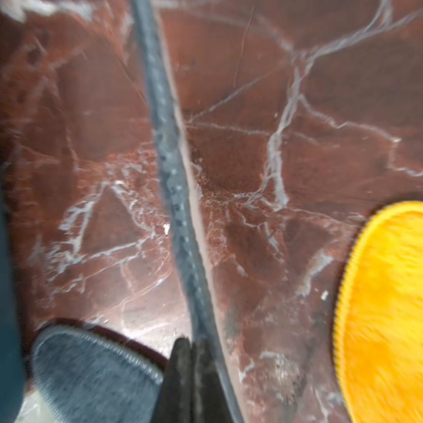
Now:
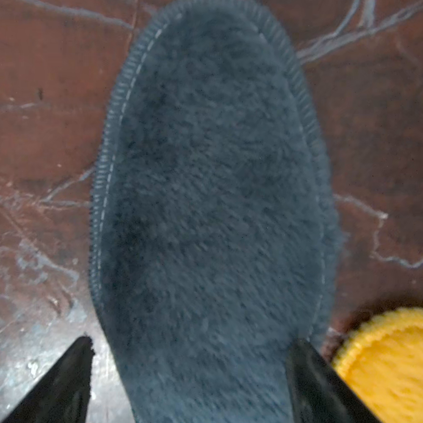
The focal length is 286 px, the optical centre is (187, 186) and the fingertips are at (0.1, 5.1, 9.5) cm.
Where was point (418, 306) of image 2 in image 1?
[418, 200]
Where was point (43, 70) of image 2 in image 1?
[196, 49]
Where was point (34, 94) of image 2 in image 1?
[190, 62]
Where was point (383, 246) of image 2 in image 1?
[396, 160]
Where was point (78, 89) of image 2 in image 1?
[214, 59]
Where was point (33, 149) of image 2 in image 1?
[185, 92]
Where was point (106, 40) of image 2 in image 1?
[232, 33]
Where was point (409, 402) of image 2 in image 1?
[409, 262]
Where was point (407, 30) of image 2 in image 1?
[411, 27]
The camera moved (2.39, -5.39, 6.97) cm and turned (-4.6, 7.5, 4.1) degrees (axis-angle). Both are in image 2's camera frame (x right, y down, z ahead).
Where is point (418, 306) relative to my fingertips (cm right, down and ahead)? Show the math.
Match in image 1: (418, 200)
Lens distortion: small
Without the rotation = (418, 200) rotated by (4.6, -7.5, -4.1) degrees = (362, 163)
Parallax in y = 163 − 306 = -143 px
Pixels from centre = 163 − 186 = -23 px
Depth = (focal length × move down − pixels from centre × move ahead) / parallax = (286 × (-5.39) − (-23) × 6.97) / (-143) = (-1541.54 − (-160.31)) / (-143) = -1381.23 / (-143) = 9.7 cm
Right of the camera ≈ 7.8 cm
Down from the camera ≈ 3.8 cm
From the fingertips = (right, down, depth) − fingertips = (7.8, 3.8, 9.7) − (0.1, 5.1, 9.5) = (7.7, -1.3, 0.2) cm
Between the fingers? no
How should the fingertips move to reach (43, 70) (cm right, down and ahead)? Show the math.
Match in image 1: (196, 49)
Lens distortion: small
Without the rotation = (196, 49) rotated by (4.6, -7.5, -4.1) degrees = (147, 20)
Parallax in x = 147 − 43 = 104 px
Pixels from centre = 147 − 187 = -40 px
Depth = (focal length × move right − pixels from centre × move ahead) / parallax = (286 × 2.39 − (-40) × 6.97) / 104 = (683.54 − (-278.8)) / 104 = 962.34 / 104 = 9.3 cm
Right of the camera ≈ -4.7 cm
Down from the camera ≈ -3.5 cm
From the fingertips = (right, down, depth) − fingertips = (-4.7, -3.5, 9.3) − (0.1, 5.1, 9.5) = (-4.8, -8.6, -0.2) cm
Between the fingers? no
